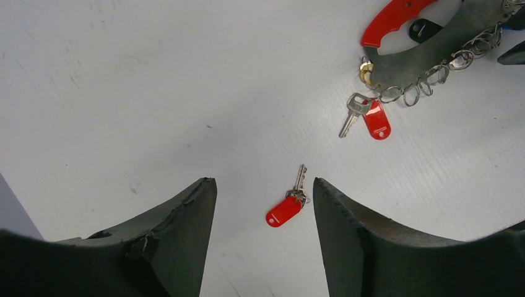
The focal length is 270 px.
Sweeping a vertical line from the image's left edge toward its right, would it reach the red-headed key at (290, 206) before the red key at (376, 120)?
Yes.
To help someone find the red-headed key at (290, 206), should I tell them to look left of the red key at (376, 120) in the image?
Yes.
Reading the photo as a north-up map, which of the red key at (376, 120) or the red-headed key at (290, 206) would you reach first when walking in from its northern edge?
The red key.
